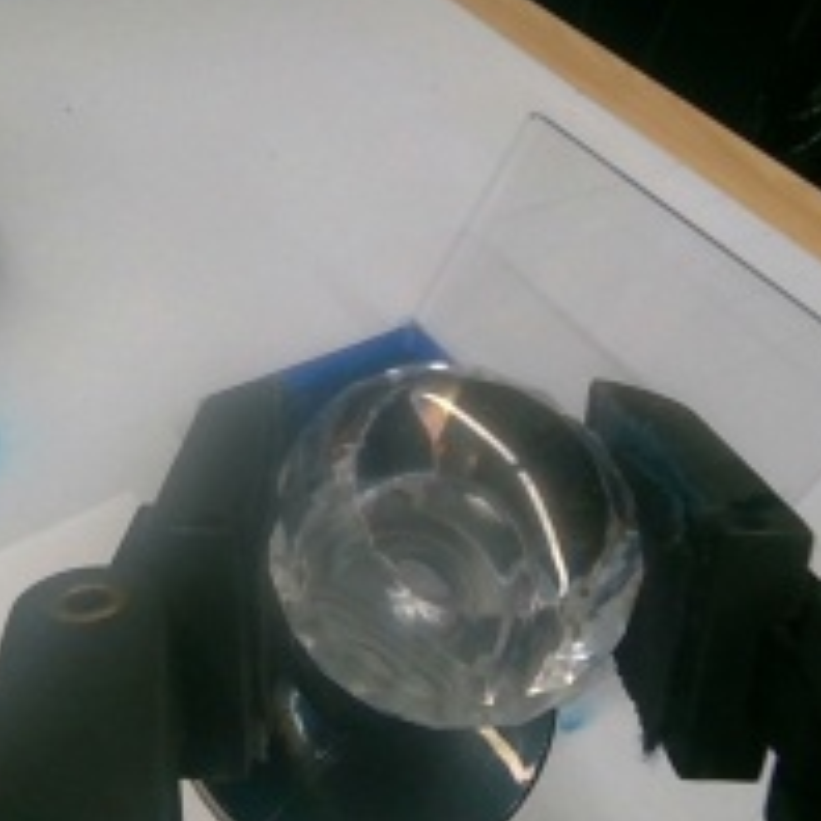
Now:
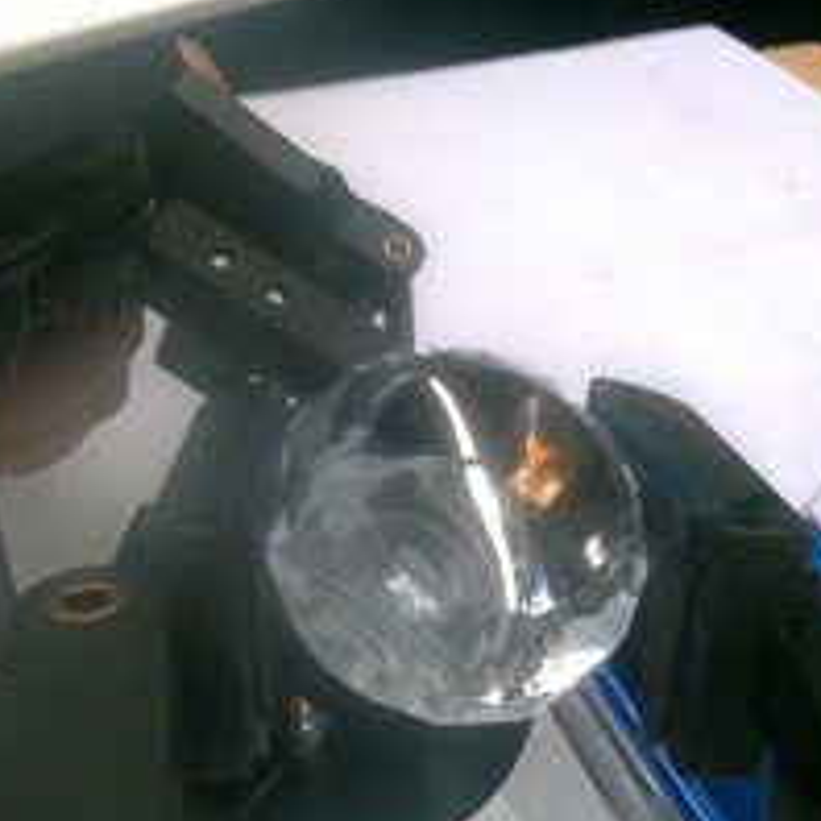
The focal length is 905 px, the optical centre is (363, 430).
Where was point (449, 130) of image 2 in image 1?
[140, 34]
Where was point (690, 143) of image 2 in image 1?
[355, 50]
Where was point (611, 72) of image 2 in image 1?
out of view
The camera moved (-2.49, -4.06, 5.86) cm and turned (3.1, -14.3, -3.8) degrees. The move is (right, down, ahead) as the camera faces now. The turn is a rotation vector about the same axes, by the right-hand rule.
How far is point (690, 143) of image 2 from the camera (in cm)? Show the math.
In image 1: (355, 50)
Lens distortion: small
With the camera's turn undone = (355, 50) rotated by (-3.1, 14.3, 3.8) degrees = (607, 103)
Parallax in x = 607 − 690 = -83 px
Pixels from centre = 607 − 363 = 244 px
Depth = (focal length × move right − pixels from centre × move ahead) ÷ parallax = (905 × (-2.49) − 244 × 5.86) ÷ (-83) = (-2253.45 − 1429.84) ÷ (-83) = -3683.29 ÷ (-83) = 44.4 cm
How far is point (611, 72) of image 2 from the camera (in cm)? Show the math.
In image 1: out of view, so can't triangulate
Depth by eye ≈ 48.6 cm
